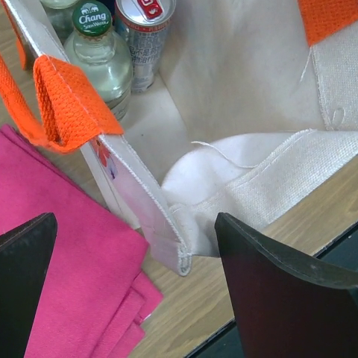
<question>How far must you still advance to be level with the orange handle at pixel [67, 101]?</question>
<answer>0.014 m</answer>
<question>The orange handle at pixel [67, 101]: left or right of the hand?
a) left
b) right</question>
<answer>a) left</answer>
